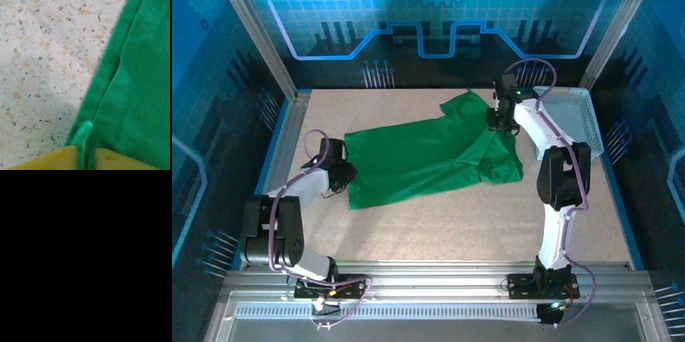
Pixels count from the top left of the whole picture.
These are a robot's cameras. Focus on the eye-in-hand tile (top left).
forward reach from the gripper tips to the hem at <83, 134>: 2.8 cm
